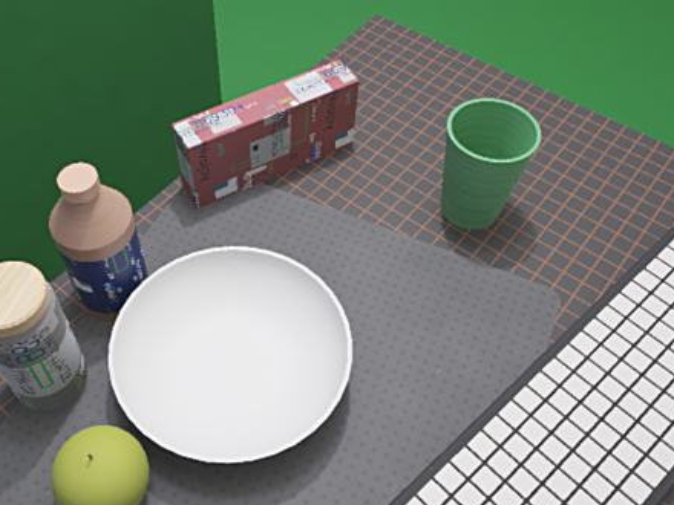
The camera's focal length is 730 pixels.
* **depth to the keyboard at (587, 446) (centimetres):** 58.4
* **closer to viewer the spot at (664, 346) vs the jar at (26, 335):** jar at (26, 335)
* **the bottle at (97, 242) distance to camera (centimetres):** 55.1
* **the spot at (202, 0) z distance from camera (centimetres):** 110.3
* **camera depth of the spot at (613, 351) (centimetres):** 63.6
